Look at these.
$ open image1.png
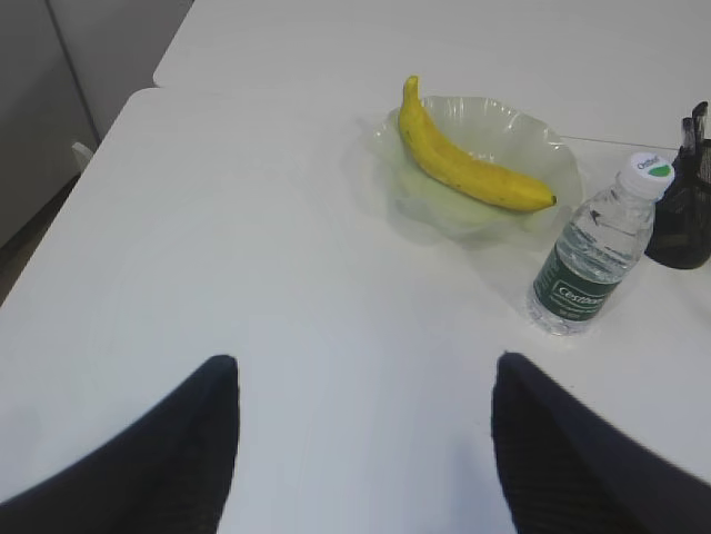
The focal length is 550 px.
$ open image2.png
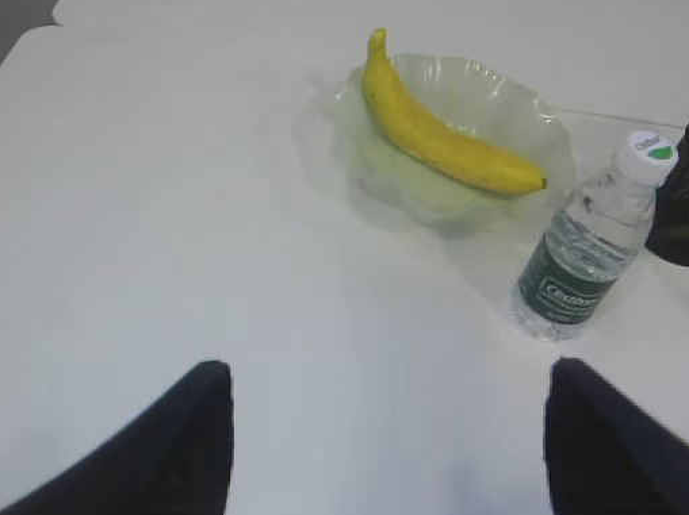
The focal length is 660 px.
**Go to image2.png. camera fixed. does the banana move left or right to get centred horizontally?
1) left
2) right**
1)

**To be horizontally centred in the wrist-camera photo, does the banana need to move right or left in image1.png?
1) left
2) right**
1)

